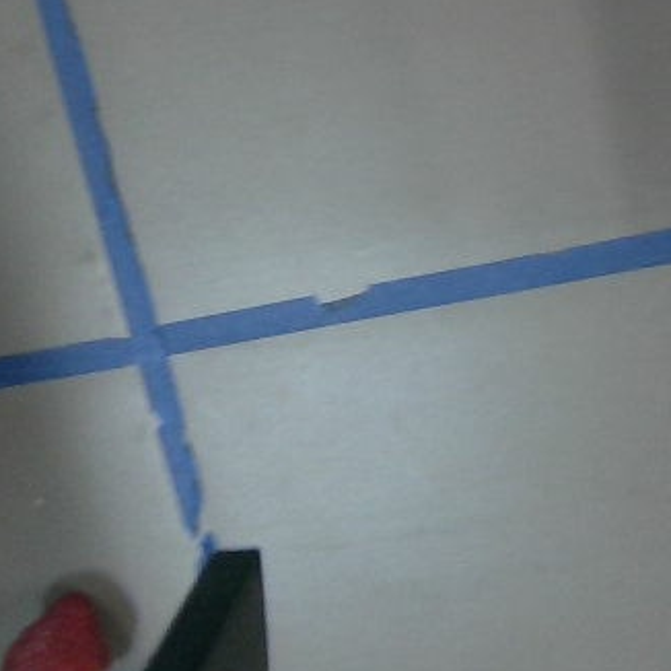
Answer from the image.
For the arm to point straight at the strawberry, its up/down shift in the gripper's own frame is 8.6 cm down.
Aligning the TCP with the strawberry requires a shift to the left.
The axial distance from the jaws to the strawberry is 12.1 cm.
